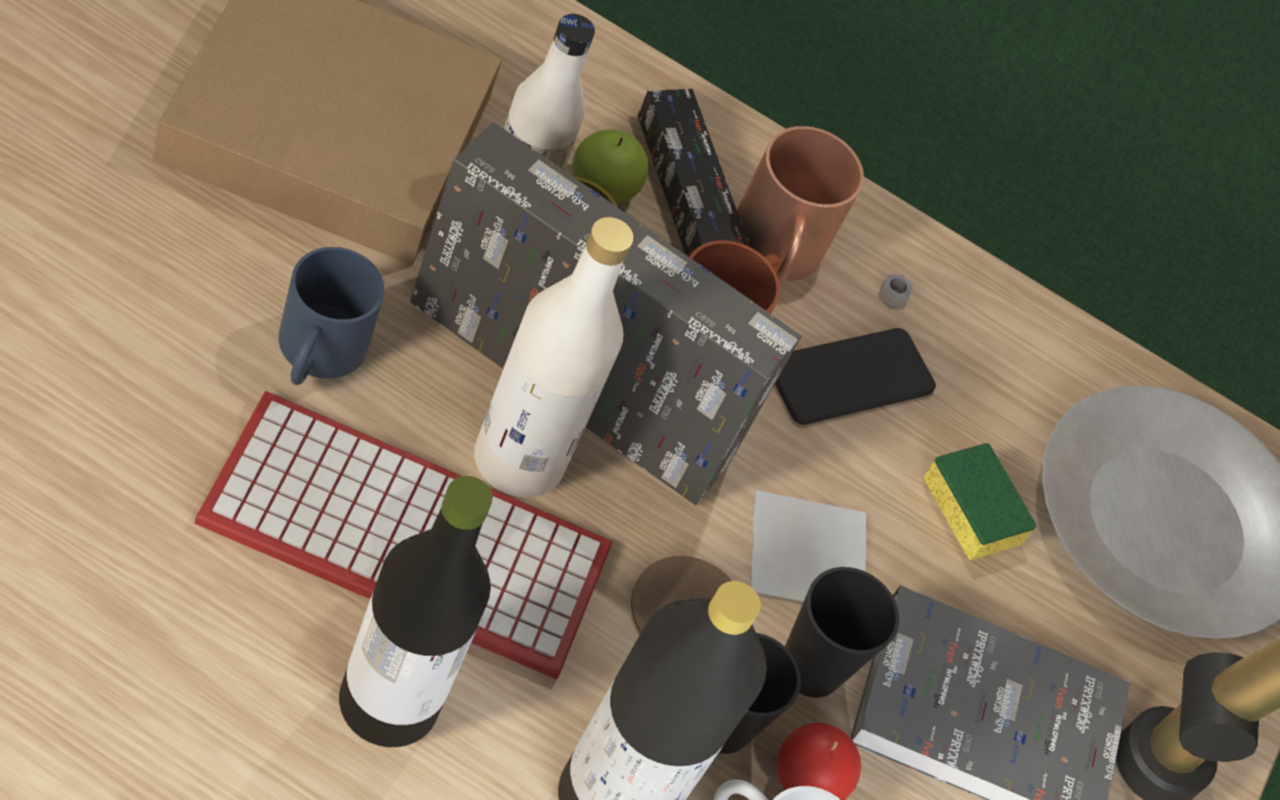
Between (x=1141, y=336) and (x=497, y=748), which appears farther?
(x=1141, y=336)

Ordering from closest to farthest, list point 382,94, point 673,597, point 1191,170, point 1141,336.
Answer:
1. point 673,597
2. point 382,94
3. point 1141,336
4. point 1191,170

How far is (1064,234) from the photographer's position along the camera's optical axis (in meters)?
2.966

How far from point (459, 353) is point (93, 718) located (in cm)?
44.2

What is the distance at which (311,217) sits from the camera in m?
1.862

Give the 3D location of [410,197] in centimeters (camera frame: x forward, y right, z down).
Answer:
(184.6, -19.2, -16.9)

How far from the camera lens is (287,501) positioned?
169.9 centimetres

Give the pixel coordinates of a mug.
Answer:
(333, 296)

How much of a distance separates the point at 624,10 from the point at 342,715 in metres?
1.559

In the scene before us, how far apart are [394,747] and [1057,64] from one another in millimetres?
1856

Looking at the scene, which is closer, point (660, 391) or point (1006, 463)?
point (660, 391)

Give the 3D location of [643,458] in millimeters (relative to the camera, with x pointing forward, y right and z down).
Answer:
(1813, 3, 48)

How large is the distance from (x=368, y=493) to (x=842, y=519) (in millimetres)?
400

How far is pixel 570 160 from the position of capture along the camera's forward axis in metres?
1.986

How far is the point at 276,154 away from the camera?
183.4 cm

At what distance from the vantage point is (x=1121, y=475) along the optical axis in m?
1.948

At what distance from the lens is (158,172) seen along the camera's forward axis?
1.859 metres

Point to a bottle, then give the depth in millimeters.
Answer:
(672,701), 1441 millimeters

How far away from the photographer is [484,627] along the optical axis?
5.531 ft
